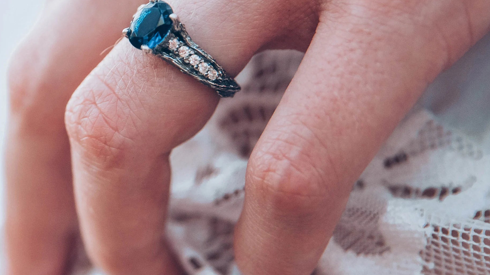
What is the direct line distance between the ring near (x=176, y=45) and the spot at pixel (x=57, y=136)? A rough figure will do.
around 4 centimeters
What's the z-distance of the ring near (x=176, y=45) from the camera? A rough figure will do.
around 12 centimeters
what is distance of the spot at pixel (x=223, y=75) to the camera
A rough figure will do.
around 12 centimeters
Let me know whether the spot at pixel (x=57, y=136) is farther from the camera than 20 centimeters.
no
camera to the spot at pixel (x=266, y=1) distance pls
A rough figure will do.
around 12 centimeters
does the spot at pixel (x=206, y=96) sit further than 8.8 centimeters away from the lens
yes
